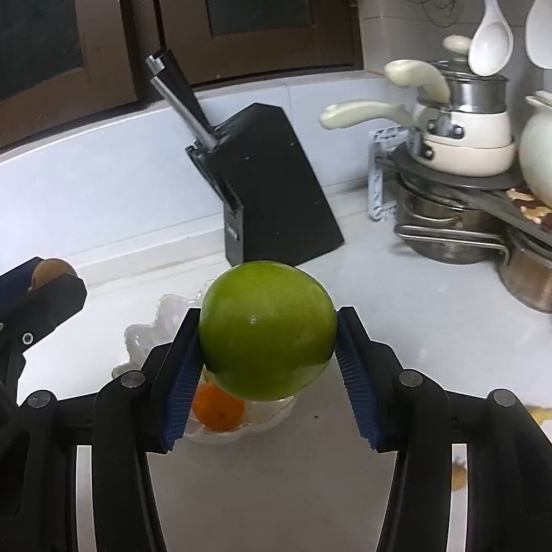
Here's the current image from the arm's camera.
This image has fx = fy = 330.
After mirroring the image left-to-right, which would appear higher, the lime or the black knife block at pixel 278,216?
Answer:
The black knife block
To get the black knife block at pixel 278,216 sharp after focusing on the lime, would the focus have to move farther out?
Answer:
Yes
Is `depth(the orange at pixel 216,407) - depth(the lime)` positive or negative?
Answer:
Positive
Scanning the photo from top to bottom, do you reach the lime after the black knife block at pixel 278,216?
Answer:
Yes
